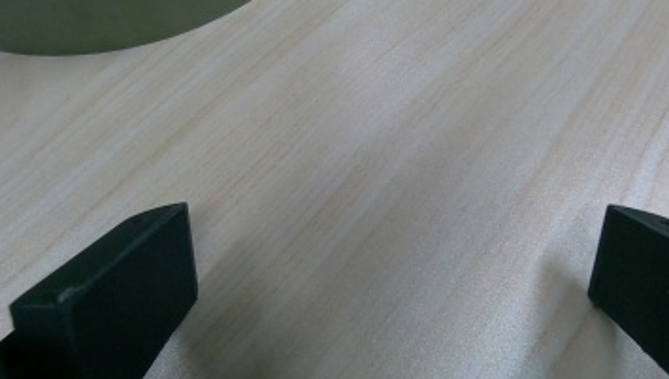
depth of point (353, 251)
The camera is 10.3 centimetres from point (353, 251).
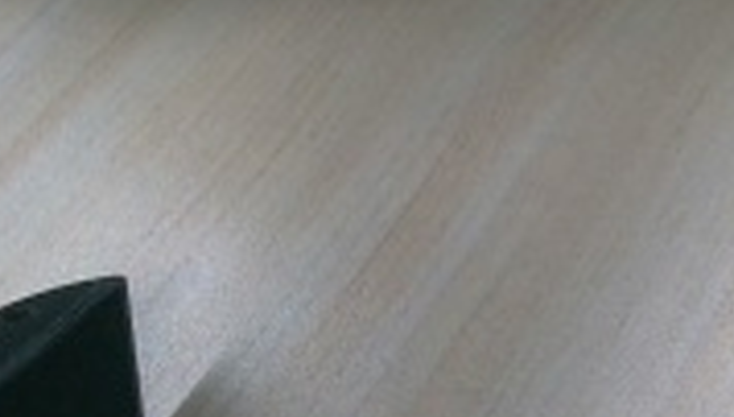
depth of point (303, 6)
The camera is 12.9 centimetres from point (303, 6).
